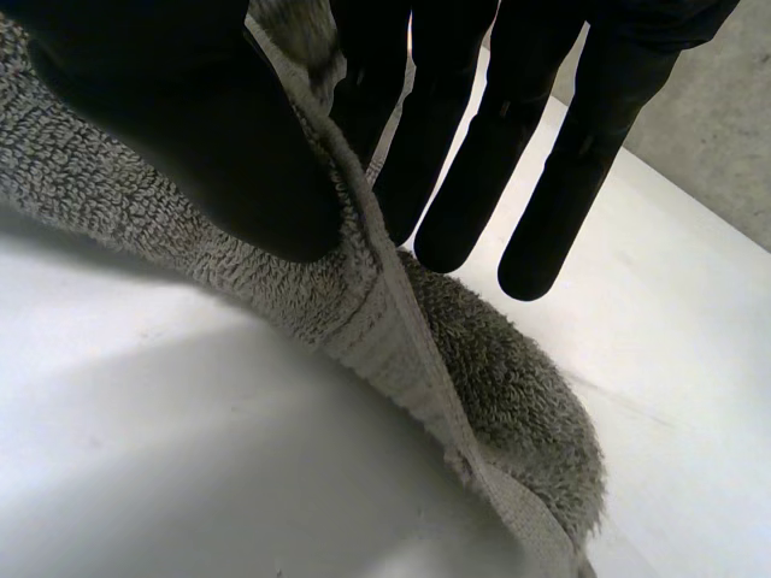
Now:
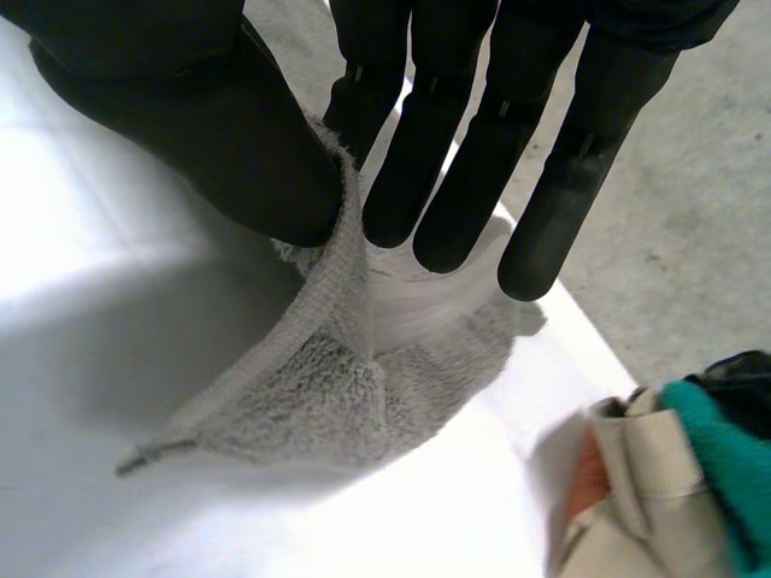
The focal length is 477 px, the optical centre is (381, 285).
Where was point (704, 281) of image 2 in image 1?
out of view
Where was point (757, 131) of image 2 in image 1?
out of view
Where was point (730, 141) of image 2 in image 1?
out of view
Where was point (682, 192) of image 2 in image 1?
out of view
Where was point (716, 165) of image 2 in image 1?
out of view
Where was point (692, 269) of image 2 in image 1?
out of view
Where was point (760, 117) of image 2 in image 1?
out of view
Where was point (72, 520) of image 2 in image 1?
out of view
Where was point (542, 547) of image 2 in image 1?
out of view
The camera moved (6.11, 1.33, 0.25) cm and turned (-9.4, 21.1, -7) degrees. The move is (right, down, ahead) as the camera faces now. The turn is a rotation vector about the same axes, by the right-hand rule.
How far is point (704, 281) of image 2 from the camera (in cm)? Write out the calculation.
Match in image 1: out of view, so can't triangulate
Estimated depth ~ 56.3 cm
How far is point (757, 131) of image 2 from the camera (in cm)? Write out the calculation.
Match in image 1: out of view, so can't triangulate
Estimated depth ~ 50.9 cm
